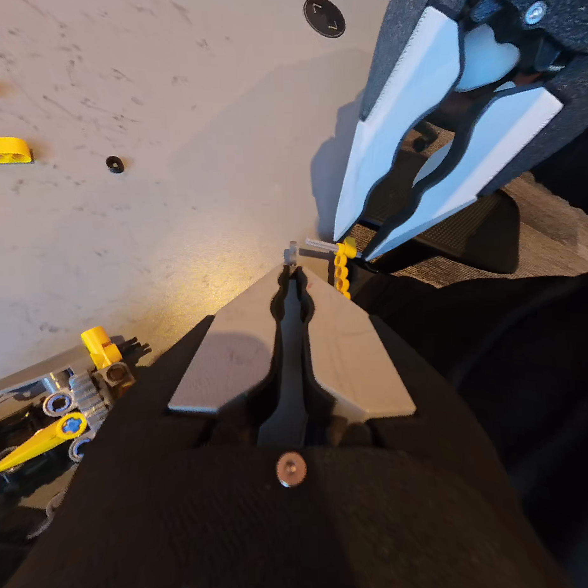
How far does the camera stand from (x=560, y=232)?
1352 millimetres

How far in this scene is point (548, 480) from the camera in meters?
0.117

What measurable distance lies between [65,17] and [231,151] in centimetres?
10.9

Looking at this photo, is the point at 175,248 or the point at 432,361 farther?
the point at 432,361

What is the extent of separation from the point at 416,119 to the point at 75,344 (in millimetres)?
188

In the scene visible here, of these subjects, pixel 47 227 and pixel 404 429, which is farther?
pixel 47 227

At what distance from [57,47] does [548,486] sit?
328mm

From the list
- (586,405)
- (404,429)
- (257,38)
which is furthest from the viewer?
(257,38)

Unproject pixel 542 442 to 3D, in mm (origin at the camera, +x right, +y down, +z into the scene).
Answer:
(120, 72, 124)

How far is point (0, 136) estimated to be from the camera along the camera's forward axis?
4.84 inches

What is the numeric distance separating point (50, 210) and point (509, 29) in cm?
21.5

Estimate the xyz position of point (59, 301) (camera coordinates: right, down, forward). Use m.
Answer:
(-0.112, 0.004, 0.121)

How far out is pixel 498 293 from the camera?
8.35 inches

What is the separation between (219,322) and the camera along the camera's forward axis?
9.2 cm

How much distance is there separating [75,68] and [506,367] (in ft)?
0.970

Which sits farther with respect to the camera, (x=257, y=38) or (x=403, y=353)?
(x=257, y=38)

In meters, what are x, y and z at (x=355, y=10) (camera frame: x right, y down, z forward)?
(0.050, -0.232, 0.206)

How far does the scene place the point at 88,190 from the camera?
0.431 ft

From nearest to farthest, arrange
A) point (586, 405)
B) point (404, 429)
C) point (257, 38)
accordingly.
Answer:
1. point (404, 429)
2. point (586, 405)
3. point (257, 38)

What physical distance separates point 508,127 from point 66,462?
222mm

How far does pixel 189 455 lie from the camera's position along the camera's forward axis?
0.052 meters

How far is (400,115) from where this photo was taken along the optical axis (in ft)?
0.369

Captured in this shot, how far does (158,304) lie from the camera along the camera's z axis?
0.440 ft
